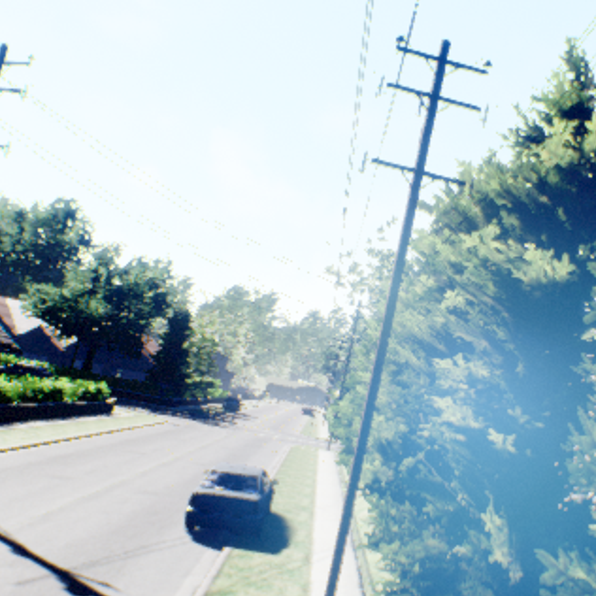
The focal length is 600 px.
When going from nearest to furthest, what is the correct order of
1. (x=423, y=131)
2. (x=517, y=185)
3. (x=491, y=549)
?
1. (x=491, y=549)
2. (x=517, y=185)
3. (x=423, y=131)

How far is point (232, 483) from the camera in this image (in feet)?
53.3

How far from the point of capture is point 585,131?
32.1 feet

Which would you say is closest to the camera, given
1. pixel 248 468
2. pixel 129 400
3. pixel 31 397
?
pixel 248 468

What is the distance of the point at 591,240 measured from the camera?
31.6 feet

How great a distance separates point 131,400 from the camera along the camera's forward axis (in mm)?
58693

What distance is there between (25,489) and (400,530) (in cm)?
1252

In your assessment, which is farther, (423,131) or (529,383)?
(423,131)

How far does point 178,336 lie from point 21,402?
30.6 metres

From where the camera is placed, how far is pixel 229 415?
6547 cm

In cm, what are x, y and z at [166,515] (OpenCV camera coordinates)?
(-345, 607, 1736)

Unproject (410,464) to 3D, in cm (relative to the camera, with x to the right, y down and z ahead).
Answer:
(264, 387, 1350)

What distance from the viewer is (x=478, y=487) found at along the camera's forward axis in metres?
9.17

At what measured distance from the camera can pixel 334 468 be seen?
34441 millimetres

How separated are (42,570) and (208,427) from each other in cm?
3575

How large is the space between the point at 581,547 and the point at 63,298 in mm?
58525

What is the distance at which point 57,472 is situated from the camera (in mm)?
20906

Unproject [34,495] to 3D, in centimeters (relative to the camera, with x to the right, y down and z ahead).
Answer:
(-674, 530, 1741)

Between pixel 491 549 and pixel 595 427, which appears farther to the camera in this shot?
pixel 491 549

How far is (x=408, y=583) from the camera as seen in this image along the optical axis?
368 inches

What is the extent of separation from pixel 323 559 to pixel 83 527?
5.64 m

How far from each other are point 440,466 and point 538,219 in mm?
7624
